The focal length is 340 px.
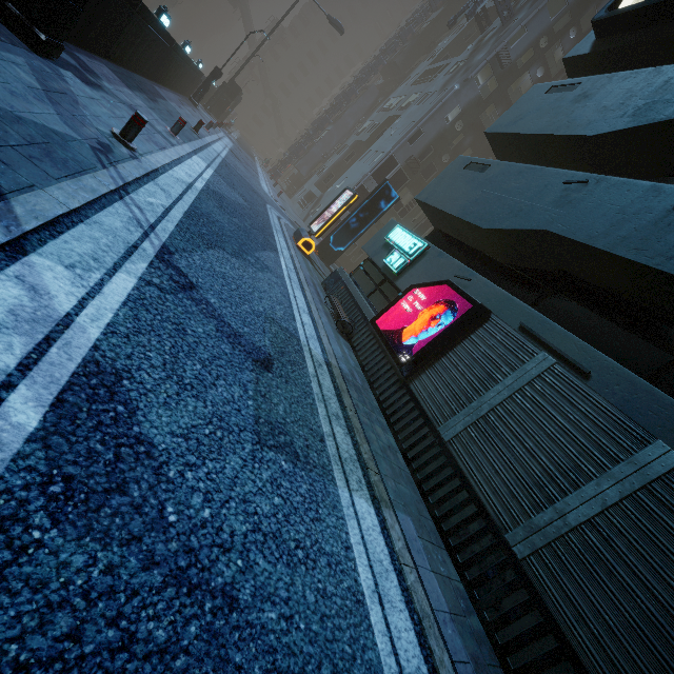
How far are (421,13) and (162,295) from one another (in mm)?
46717

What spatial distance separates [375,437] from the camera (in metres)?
5.74

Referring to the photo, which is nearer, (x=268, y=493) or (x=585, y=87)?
(x=268, y=493)

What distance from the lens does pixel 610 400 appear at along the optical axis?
15.0 feet

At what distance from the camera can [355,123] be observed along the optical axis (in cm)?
3822

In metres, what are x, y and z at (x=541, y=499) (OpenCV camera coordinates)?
(2.67, 2.12, 4.40)

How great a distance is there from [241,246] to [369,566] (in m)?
6.66

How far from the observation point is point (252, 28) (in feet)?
201

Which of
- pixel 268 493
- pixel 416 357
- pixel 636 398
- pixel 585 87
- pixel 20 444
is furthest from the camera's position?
pixel 585 87

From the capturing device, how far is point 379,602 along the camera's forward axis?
3.00m

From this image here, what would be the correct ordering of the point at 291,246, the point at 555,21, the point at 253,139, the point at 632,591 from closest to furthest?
the point at 632,591
the point at 291,246
the point at 555,21
the point at 253,139

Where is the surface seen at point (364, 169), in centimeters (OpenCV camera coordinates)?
(218, -1315, 2638)

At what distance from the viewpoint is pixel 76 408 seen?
2068 mm

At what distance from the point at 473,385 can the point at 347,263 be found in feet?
85.0

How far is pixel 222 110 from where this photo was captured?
34594 mm

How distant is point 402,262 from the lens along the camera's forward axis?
9758mm

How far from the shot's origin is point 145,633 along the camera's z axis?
1580 mm

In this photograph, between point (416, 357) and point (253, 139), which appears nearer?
point (416, 357)

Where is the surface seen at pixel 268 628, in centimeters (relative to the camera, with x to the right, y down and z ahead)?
(-42, 177, 205)

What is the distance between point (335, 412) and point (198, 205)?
537cm

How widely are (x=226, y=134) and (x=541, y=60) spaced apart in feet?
86.8

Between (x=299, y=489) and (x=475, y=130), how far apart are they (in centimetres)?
3223

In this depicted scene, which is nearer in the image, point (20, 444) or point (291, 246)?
point (20, 444)
